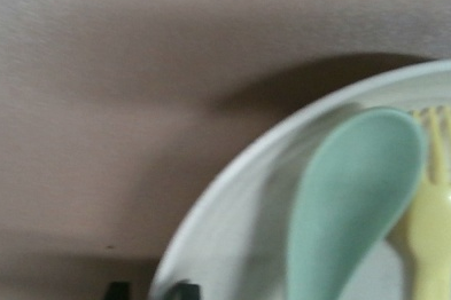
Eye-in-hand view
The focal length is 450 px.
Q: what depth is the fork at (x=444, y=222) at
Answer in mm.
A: 150 millimetres.
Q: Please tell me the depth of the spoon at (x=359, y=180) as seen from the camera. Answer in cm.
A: The camera is 14.4 centimetres from the spoon at (x=359, y=180).
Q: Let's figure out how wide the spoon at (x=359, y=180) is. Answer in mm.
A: About 32 millimetres across.
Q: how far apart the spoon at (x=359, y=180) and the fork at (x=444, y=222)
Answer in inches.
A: 1.4 inches or so.
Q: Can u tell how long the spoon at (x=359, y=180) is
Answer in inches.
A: Estimated 2.8 inches.
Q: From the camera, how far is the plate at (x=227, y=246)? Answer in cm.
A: Somewhere near 16.2 centimetres.
